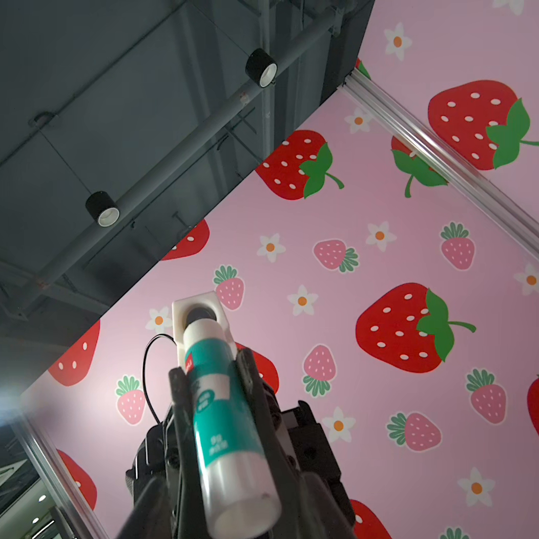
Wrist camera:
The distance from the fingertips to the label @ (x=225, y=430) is 0.017 metres.
